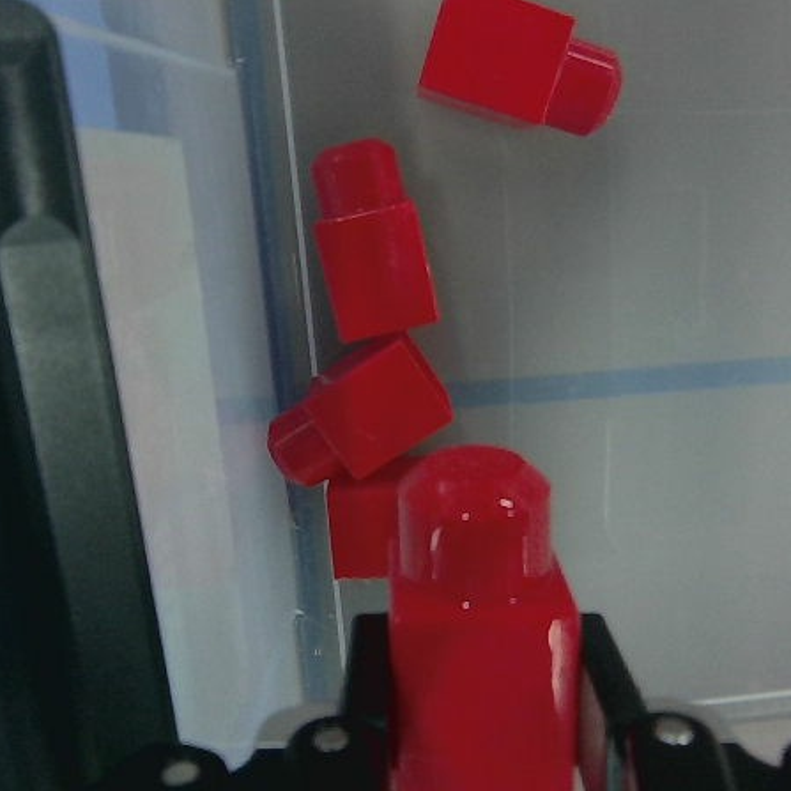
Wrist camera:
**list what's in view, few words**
Red blocks, clear plastic bin, black gripper fingers

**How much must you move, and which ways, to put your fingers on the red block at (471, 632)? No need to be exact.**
left 0 in, up 1 in, back 1 in

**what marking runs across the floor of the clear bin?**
A blue stripe runs across it.

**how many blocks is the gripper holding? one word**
One

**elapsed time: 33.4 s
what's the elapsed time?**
The elapsed time is 33.4 s.

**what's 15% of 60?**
It's 9

